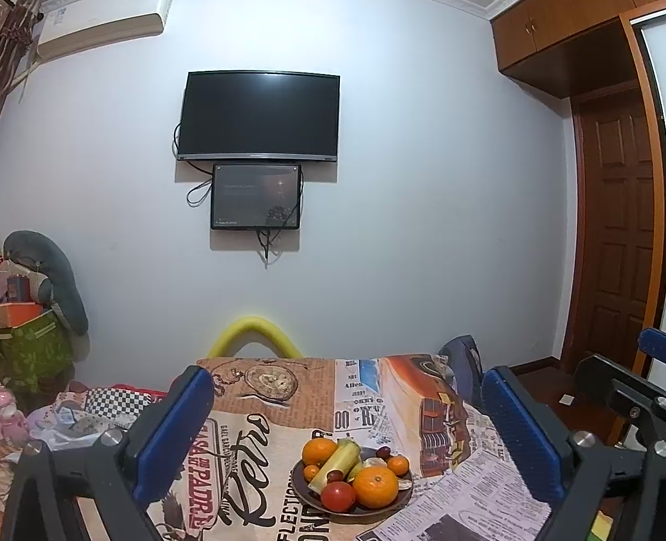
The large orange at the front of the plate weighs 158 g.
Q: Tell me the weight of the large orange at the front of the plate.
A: 158 g
Q: i need the depth for the dark plate @ (303, 493)
A: approx. 0.404 m
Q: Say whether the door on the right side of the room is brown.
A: Yes, it is brown.
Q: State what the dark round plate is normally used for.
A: It is normally used for holding or serving food.
Q: How far is the tomato @ (338, 496) from where the picture was taken?
A: approx. 0.368 m
Q: Depth reading at point (296, 399)?
A: approx. 0.697 m
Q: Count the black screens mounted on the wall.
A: There are two black screens on the wall.
